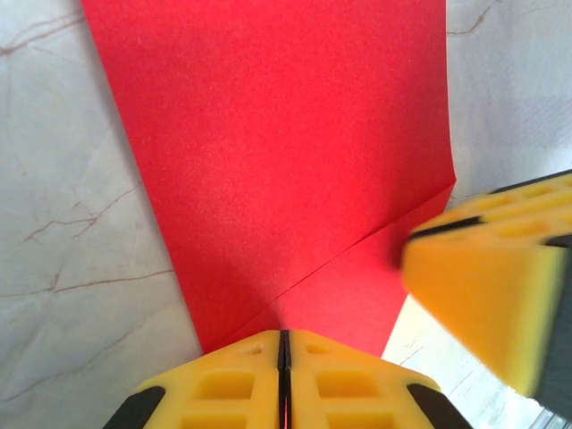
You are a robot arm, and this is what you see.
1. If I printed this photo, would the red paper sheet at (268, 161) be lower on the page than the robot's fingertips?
no
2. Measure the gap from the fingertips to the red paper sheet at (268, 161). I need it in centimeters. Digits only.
4.9
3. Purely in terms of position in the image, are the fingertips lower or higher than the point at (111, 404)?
higher
